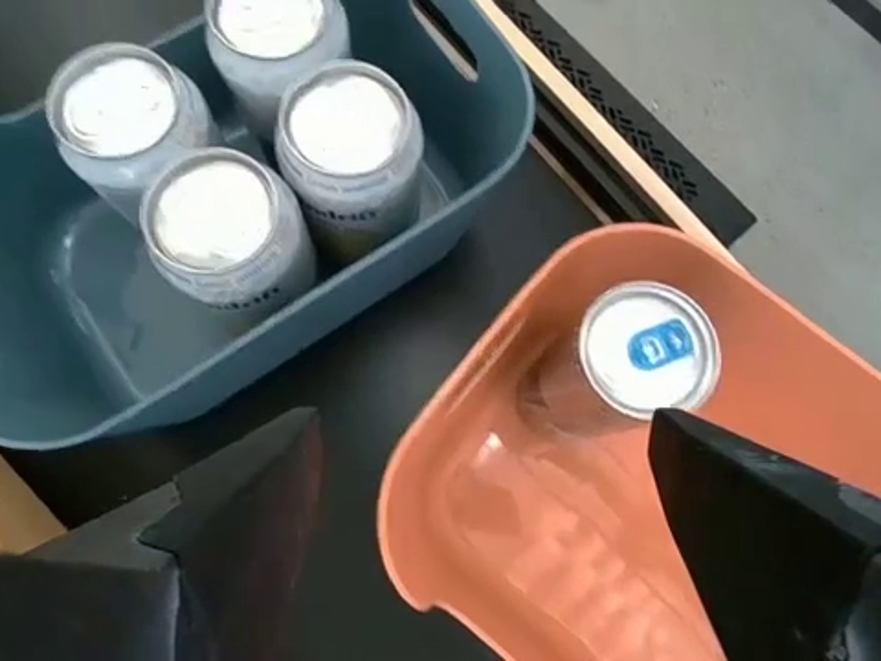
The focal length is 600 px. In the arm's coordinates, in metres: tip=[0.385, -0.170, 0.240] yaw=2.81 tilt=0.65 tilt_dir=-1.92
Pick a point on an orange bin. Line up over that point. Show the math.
Orange bin: at (527, 542)
Where the gripper would land: (443, 487)
Error right in the image ≈ 0.046 m
Error up in the image ≈ -0.029 m
Image right, in the arm's axes = (cos(yaw), sin(yaw)) = (cos(2.81), sin(2.81)) = (-0.946, 0.326)
Image up, in the arm's axes = (-sin(yaw), cos(yaw)) = (-0.326, -0.946)
Move = error right × image right + error up × image up = 0.046 × (-0.946, 0.326) + (-0.029) × (-0.326, -0.946) = (-0.034, 0.042) m
Target = tip + move = (0.385, -0.170) + (-0.034, 0.042) = (0.351, -0.128) m
Distance to move = √((-0.034)² + 0.042²) = 0.054 m
Lined up before the move (within 0.02 m)? 0.054 ≥ 0.02, so no
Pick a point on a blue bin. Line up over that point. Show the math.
Blue bin: at (66, 351)
Where the gripper would land: (443, 487)
Error right in the image ≈ -0.210 m
Error up in the image ≈ 0.072 m
Image right, in the arm's axes = (cos(yaw), sin(yaw)) = (cos(2.81), sin(2.81)) = (-0.946, 0.326)
Image up, in the arm's axes = (-sin(yaw), cos(yaw)) = (-0.326, -0.946)
Move = error right × image right + error up × image up = -0.210 × (-0.946, 0.326) + 0.072 × (-0.326, -0.946) = (0.175, -0.137) m
Target = tip + move = (0.385, -0.170) + (0.175, -0.137) = (0.560, -0.307) m
Distance to move = √(0.175² + (-0.137)²) = 0.222 m
Lined up before the move (within 0.02 m)? 0.222 ≥ 0.02, so no
